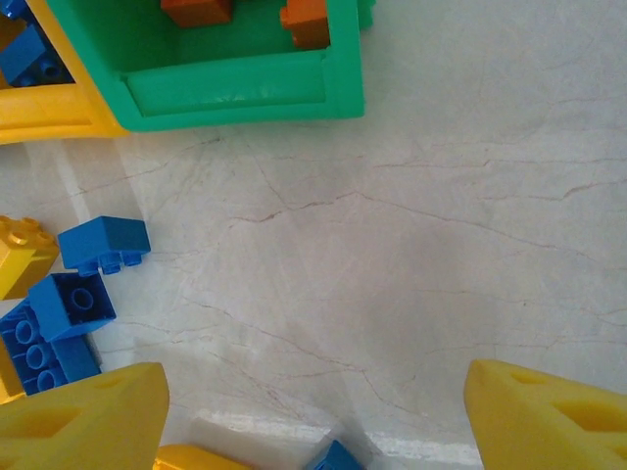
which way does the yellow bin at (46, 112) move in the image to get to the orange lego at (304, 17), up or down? up
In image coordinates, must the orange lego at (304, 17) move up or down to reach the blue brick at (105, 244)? down
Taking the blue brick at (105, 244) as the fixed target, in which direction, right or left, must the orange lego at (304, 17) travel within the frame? left
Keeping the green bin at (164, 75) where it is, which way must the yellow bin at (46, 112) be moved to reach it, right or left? right
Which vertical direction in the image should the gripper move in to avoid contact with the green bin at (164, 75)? down
